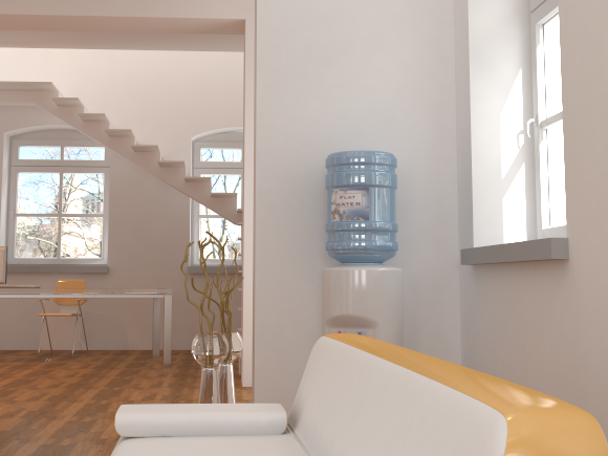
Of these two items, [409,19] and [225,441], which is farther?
[409,19]

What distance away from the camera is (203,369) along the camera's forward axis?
504 centimetres

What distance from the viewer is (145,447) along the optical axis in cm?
269

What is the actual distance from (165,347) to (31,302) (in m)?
2.63

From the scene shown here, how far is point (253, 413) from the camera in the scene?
2.93m

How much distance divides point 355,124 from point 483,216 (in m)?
0.87

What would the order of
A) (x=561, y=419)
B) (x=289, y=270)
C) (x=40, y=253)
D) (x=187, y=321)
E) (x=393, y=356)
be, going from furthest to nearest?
(x=40, y=253) > (x=187, y=321) > (x=289, y=270) > (x=393, y=356) > (x=561, y=419)

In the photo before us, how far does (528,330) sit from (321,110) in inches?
70.2

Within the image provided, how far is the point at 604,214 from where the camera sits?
3.22m

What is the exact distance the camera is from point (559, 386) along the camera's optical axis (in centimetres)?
367

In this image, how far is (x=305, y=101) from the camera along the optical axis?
5140 millimetres

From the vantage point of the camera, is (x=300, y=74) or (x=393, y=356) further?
(x=300, y=74)

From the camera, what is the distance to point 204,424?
2.89 metres

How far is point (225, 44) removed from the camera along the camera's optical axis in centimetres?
1002

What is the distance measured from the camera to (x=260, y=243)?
5072mm

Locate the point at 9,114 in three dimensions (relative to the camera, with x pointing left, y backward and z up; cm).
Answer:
(362, -1128, 139)

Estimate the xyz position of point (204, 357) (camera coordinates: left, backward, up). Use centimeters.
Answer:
(53, -499, -69)

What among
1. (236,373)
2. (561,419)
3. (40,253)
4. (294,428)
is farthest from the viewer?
(40,253)

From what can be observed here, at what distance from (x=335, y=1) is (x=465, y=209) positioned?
1.37 meters

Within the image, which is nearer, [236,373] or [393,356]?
[393,356]

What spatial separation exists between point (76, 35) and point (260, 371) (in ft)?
18.9

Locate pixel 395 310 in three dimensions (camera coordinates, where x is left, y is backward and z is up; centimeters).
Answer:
(-46, -471, -41)

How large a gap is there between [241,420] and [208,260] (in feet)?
29.2
